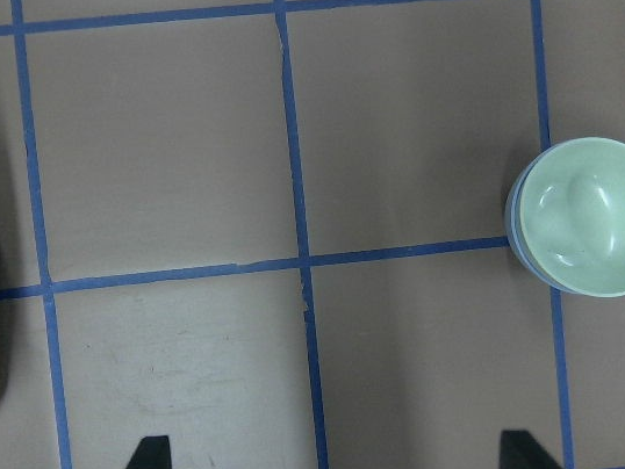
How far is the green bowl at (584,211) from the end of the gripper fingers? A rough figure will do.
Approximately 44 centimetres.

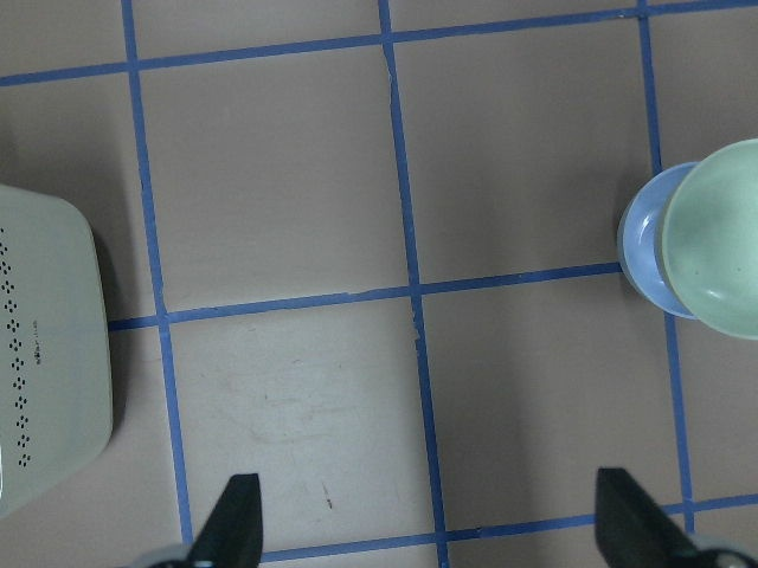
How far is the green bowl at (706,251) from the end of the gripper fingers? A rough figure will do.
Approximately 43 centimetres.

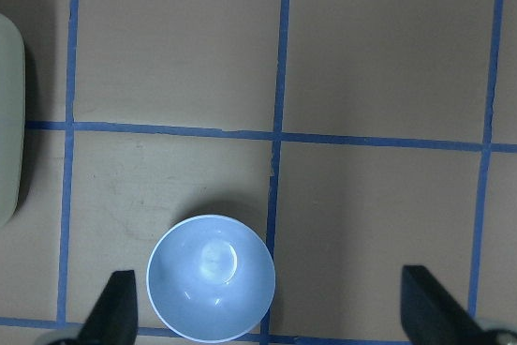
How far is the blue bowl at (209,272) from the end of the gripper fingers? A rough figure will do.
Approximately 37 centimetres.

